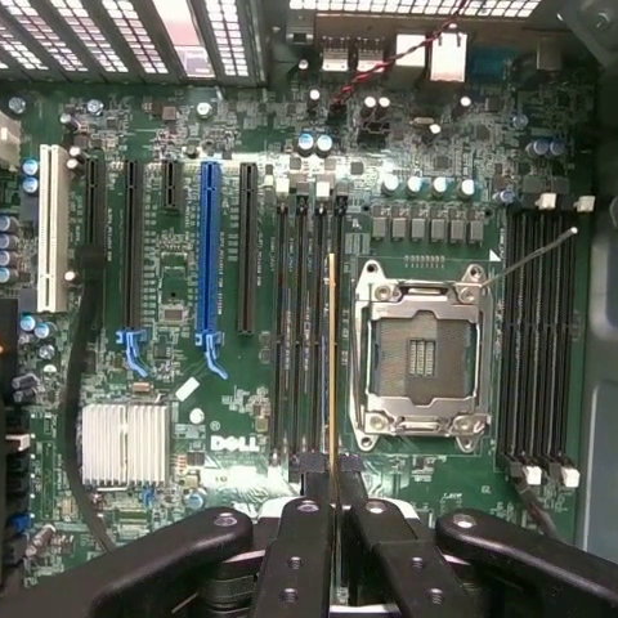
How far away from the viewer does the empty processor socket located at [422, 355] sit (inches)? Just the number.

10.8

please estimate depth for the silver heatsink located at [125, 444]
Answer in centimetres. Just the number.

27.1

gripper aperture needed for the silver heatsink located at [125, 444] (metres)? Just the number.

0.045

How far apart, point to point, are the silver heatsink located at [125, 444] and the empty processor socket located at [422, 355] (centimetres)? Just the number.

16.7

